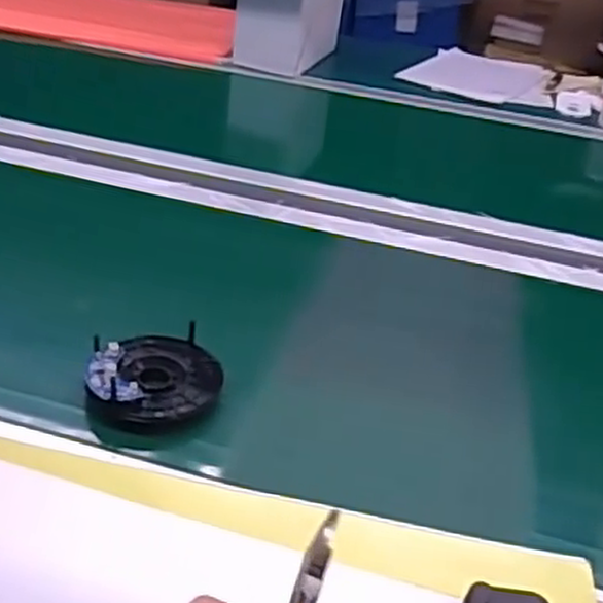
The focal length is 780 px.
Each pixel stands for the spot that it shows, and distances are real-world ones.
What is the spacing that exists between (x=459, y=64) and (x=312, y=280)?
905 millimetres

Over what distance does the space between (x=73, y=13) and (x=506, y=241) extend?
1135 mm

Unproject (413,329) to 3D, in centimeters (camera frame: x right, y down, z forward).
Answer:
(10.9, 2.7, 77.3)

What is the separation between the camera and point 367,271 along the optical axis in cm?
79.7

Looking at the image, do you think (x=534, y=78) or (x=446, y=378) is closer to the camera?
(x=446, y=378)

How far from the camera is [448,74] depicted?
1.434 metres

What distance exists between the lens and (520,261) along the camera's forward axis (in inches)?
32.60

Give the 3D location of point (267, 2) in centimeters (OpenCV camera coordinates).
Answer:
(-5.7, -49.8, 128.2)

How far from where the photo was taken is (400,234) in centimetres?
86.9

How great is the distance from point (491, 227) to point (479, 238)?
0.046 meters

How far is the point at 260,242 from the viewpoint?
2.695 feet

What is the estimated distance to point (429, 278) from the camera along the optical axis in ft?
2.640

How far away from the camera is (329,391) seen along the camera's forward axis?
72.8cm

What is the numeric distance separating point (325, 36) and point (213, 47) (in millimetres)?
281

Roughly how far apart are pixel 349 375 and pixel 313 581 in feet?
1.314

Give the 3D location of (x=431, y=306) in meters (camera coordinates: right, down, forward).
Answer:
(0.130, 0.004, 0.790)

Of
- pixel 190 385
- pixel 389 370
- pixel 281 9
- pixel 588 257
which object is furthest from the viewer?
pixel 281 9

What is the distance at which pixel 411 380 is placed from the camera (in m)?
0.754

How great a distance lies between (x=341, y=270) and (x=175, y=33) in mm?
1039

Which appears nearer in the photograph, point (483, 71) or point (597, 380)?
point (597, 380)

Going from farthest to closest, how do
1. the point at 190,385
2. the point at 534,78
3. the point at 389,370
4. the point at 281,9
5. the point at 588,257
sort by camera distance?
the point at 534,78
the point at 281,9
the point at 588,257
the point at 389,370
the point at 190,385

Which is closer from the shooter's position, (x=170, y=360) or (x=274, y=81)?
(x=170, y=360)

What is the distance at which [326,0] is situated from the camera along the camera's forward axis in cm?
135.8
